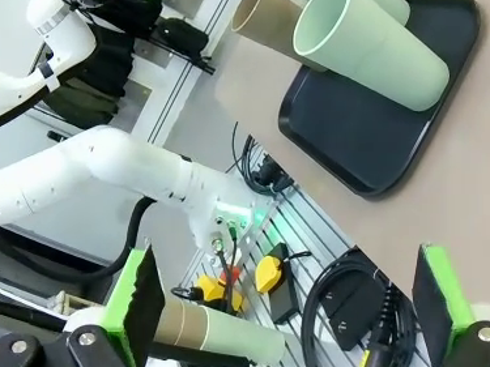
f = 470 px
How broad is the mint cup seen at (344,31)? Measure in inches. roughly 2.9 inches
Looking at this photo, what's the depth of the tan cup seen at (265,18)? Measure in inches. roughly 24.9 inches
how long is the mint cup seen at (344,31) actually, not in the image
Measure in inches. roughly 6.8 inches
